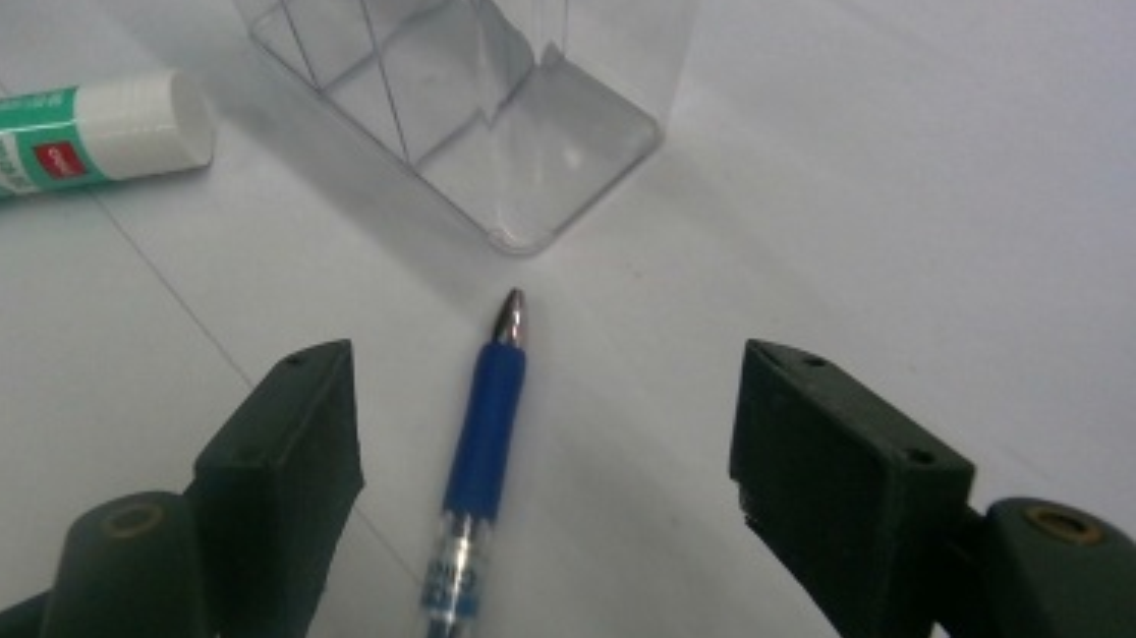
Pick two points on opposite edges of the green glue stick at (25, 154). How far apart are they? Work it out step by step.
Physical span ≈ 2.5 cm
Opposite edges: (16, 98), (32, 194)
Span in the image = √((32 − 16)² + (194 − 98)²) = 97 px
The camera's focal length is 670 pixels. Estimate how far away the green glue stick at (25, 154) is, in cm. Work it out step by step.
Depth = focal length × physical span ÷ span in the image = 670 × 2.5 ÷ 97 = 17.3 cm
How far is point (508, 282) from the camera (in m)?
0.167
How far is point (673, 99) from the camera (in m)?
0.170
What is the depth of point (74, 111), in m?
0.169
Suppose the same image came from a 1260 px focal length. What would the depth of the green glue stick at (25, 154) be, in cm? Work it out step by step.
Depth = focal length × physical span ÷ span in the image = 1260 × 2.5 ÷ 97 = 32.5 cm
